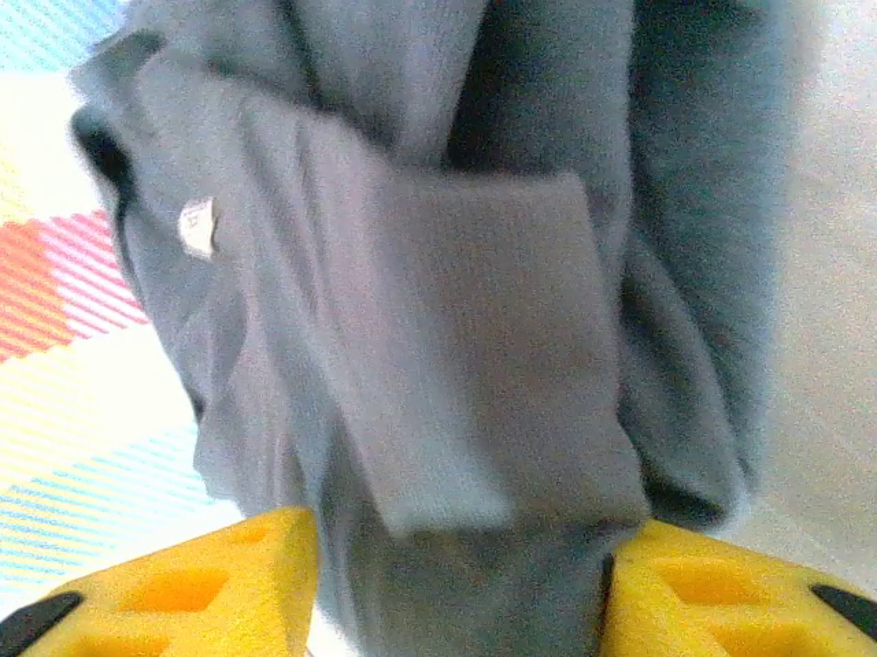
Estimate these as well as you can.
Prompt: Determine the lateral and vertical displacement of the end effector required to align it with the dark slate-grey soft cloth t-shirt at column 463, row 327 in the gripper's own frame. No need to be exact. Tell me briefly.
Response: Move 0 cm right and 4 cm up.

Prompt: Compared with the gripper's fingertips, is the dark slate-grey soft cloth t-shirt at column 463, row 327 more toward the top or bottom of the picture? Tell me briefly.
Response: The dark slate-grey soft cloth t-shirt at column 463, row 327 is closer to the top edge than the gripper's fingertips.

